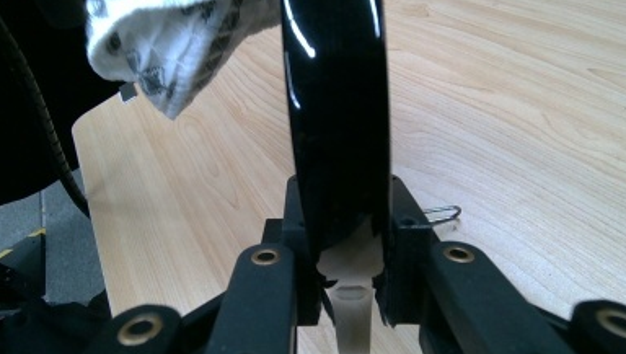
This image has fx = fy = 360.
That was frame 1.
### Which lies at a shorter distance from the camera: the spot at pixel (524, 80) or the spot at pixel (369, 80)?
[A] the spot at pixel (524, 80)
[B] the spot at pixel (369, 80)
[B] the spot at pixel (369, 80)

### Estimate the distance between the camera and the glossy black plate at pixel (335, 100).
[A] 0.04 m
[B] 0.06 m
[B] 0.06 m

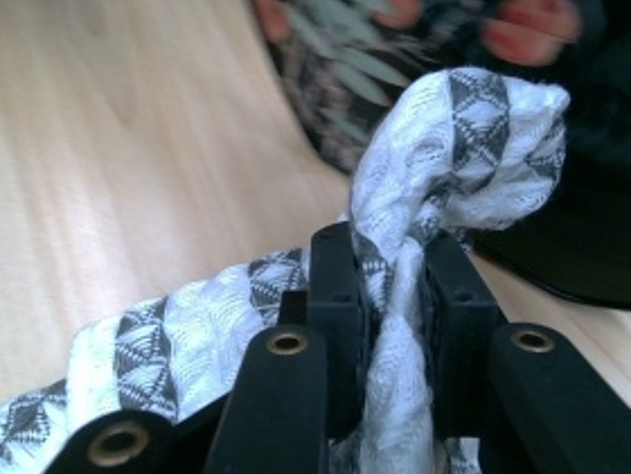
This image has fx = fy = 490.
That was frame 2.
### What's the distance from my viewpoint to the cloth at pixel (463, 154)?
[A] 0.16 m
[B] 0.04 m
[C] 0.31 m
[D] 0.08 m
[D] 0.08 m

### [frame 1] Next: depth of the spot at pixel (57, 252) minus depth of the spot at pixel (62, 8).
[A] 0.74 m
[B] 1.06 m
[B] 1.06 m

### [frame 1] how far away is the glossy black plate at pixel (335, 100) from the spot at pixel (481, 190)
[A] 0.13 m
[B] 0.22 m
[B] 0.22 m

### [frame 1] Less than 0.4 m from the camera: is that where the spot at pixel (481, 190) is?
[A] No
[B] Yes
[B] Yes

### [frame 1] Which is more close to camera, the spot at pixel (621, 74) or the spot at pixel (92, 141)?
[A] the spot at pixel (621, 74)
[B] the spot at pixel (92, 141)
[A] the spot at pixel (621, 74)

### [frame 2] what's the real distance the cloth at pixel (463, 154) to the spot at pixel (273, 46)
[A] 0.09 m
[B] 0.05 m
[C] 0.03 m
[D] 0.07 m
[A] 0.09 m

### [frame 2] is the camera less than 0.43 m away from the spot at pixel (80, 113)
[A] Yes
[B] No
[A] Yes

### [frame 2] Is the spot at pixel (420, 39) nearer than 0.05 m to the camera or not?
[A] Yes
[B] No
[B] No

